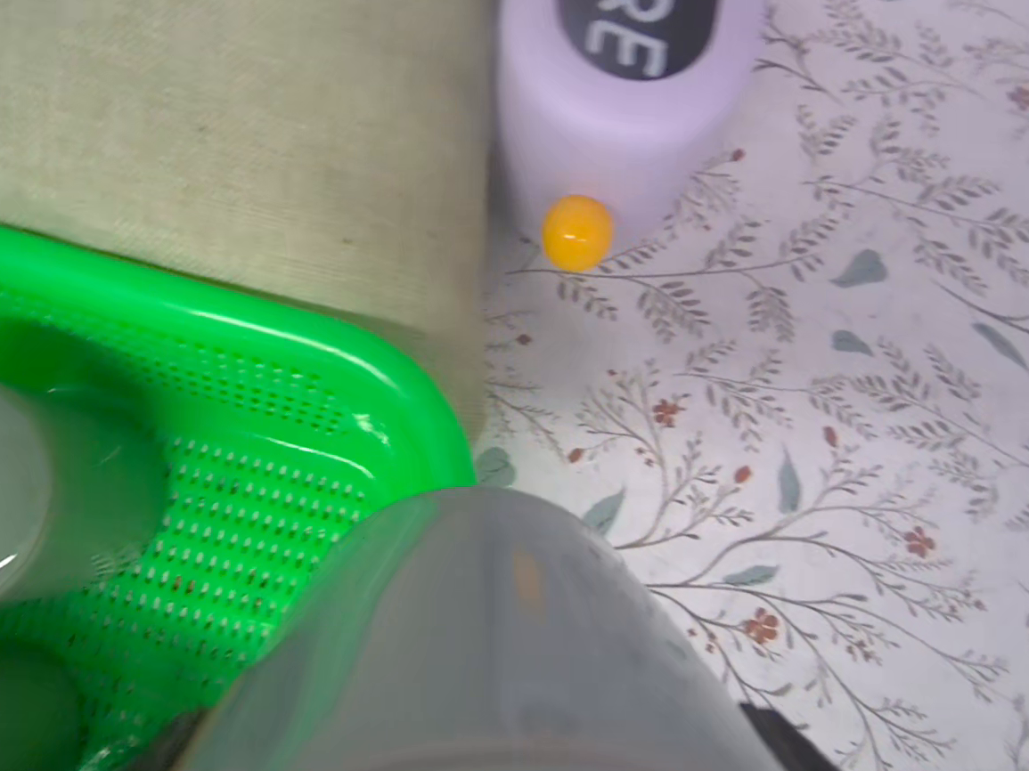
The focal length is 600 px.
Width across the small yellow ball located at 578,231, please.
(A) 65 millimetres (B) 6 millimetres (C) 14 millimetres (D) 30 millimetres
(D)
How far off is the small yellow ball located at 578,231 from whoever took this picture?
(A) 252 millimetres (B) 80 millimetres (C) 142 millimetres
(A)
